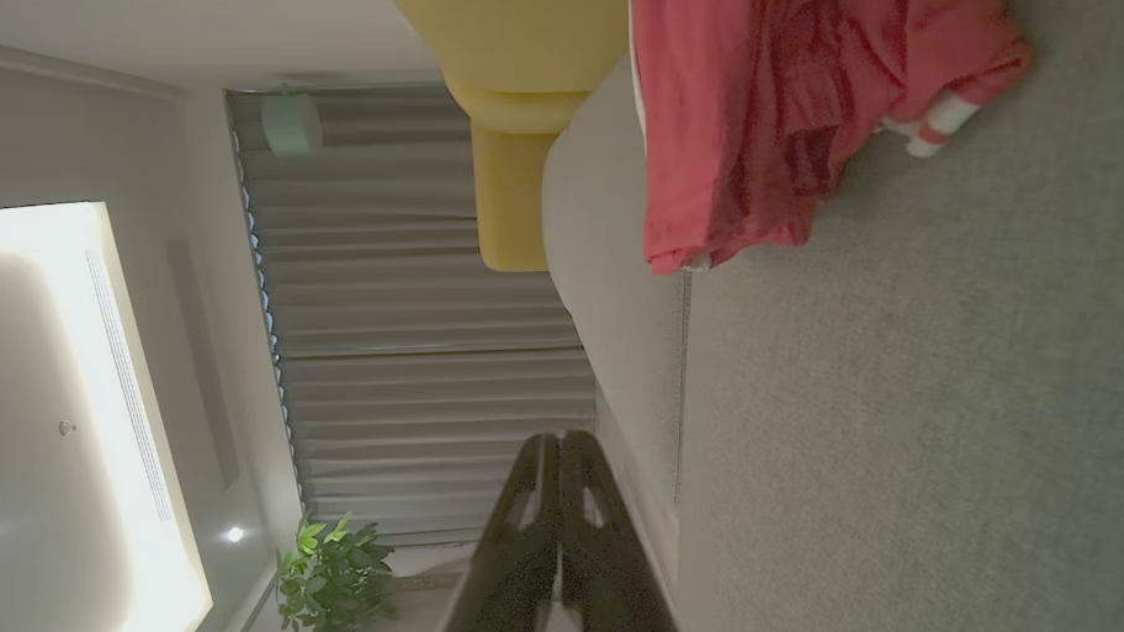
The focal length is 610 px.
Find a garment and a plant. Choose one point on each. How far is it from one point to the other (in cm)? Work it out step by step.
Garment: pixel (818, 22), depth ≈ 15.7 cm
Plant: pixel (332, 577), depth ≈ 340.5 cm
Offset in the image plane ≈ 170.3 cm
Depth offset = 340.5 - 15.7 = 324.8 cm
Straight-line distance = √(offset in the image plane² + depth offset²) = √(170.3² + 324.8²) = 366.7 cm
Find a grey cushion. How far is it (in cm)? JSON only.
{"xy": [627, 302], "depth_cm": 70.6}
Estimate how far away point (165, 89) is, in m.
3.066
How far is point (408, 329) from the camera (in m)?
3.846
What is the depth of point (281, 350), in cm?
385.3
